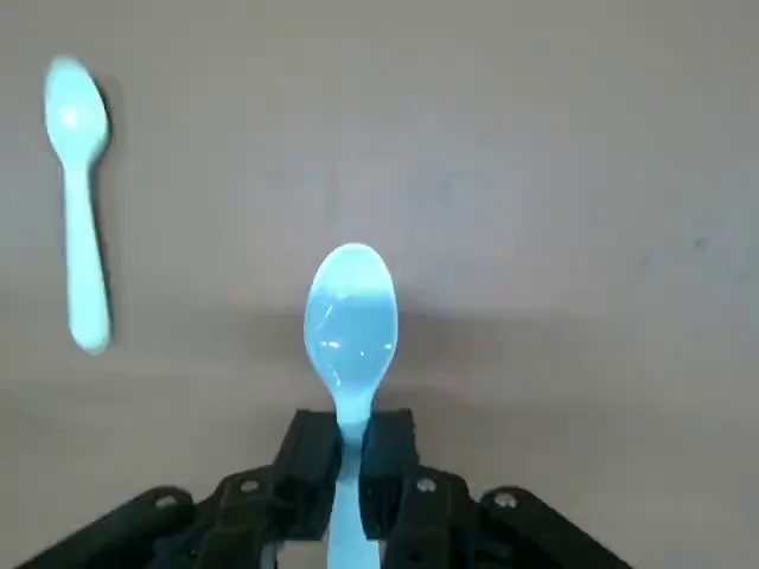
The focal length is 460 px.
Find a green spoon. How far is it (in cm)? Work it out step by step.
Pixel: (82, 202)
Opposite edges: (70, 57), (104, 349)
Apparent size = sqrt((104 - 70)^2 + (349 - 57)^2) = 294 px
True size: about 16.6 cm
Distance = focal length * true size / apparent size = 460 * 16.6 / 294 = 26.0 cm
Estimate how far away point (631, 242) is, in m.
0.257
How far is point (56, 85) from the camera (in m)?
0.252
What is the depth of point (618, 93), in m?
0.253
